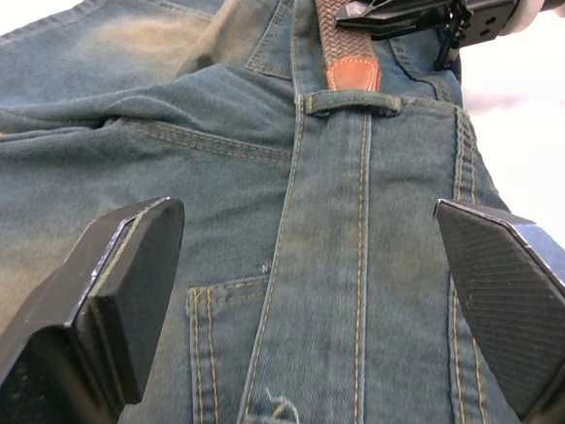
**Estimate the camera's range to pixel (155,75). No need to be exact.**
27 cm.

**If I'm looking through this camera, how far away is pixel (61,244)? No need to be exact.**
20 cm.

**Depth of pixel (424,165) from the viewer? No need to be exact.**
22 cm.

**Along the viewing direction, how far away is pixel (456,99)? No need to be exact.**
26 cm.

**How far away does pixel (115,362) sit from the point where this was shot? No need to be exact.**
6 cm.

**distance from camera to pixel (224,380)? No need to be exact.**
17 cm.

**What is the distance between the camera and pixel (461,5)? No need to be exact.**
22 cm.

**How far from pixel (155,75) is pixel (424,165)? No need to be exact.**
19 cm.

